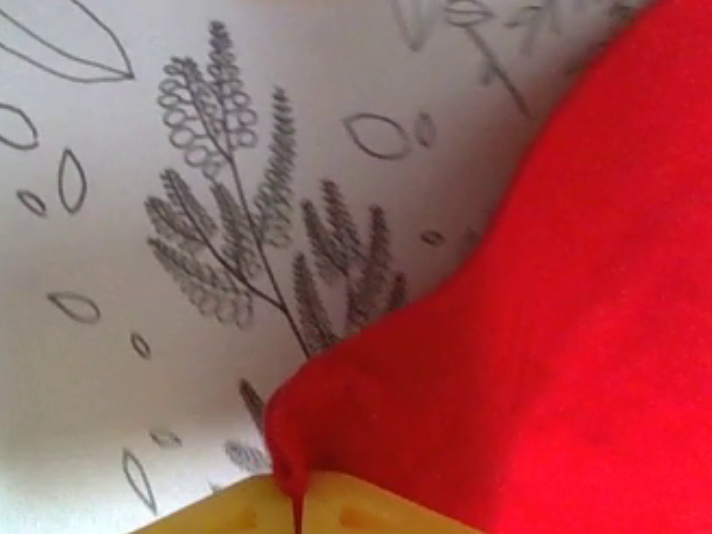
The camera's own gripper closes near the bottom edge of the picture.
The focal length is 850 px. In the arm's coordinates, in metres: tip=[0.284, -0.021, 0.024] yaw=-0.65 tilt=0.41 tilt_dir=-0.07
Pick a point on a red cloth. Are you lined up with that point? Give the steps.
Red cloth: pixel (687, 383)
Going straight down, the gripper lands at: (257, 454)
Error right in the image: about 0.066 m
Error up in the image: about 0.000 m
Image right, in the arm's axes = (cos(yaw), sin(yaw)) = (cos(-0.65), sin(-0.65)) = (0.796, -0.605)
Image up, in the arm's axes = (-sin(yaw), cos(yaw)) = (0.605, 0.796)
Move = error right * image right + error up * image up = 0.066 * (0.796, -0.605) + 0.000 * (0.605, 0.796) = (0.053, -0.040) m
Target = tip + move = (0.284, -0.021) + (0.053, -0.040) = (0.337, -0.061) m
Distance to move = sqrt(0.053^2 + (-0.040)^2) = 0.066 m
Lined up (within 0.02 m)? 0.066 >= 0.02, so no
